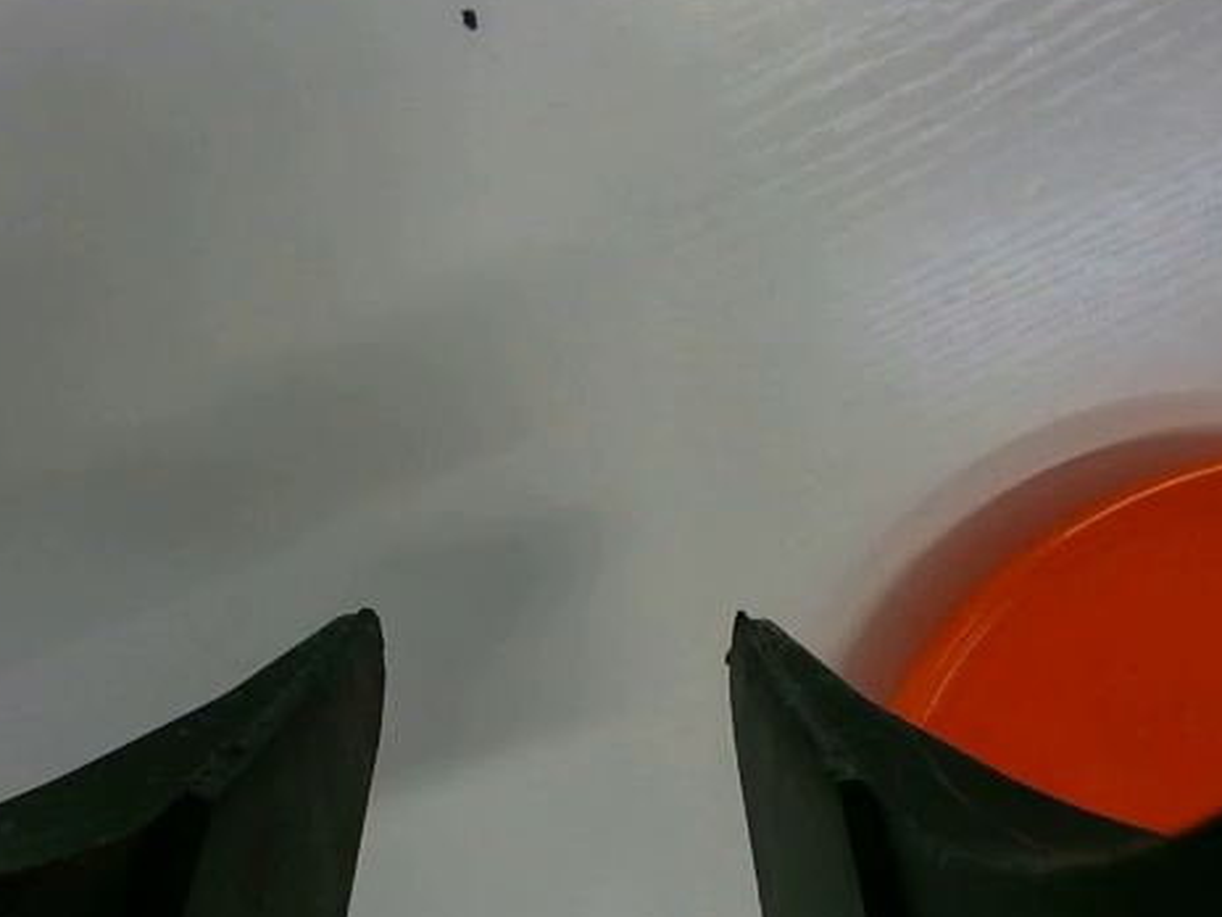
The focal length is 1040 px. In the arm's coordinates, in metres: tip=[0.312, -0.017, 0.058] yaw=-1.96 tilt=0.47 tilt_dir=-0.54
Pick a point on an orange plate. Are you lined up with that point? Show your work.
Orange plate: at (1212, 641)
Spot straight below the gripper: (541, 501)
Gap right in the picture ≈ 0.147 m
Gap up in the picture ≈ -0.040 m
Picture right, in the arm's axes = (cos(yaw), sin(yaw)) = (cos(-1.96), sin(-1.96)) = (-0.379, -0.925)
Picture up, in the arm's axes = (-sin(yaw), cos(yaw)) = (0.925, -0.379)
Move = gap right * picture right + gap up * picture up = 0.147 * (-0.379, -0.925) + (-0.040) * (0.925, -0.379) = (-0.093, -0.121) m
Target = tip + move = (0.312, -0.017) + (-0.093, -0.121) = (0.219, -0.138) m
Distance to move = sqrt((-0.093)^2 + (-0.121)^2) = 0.153 m
Lined up (within 0.02 m)? 0.153 >= 0.02, so no
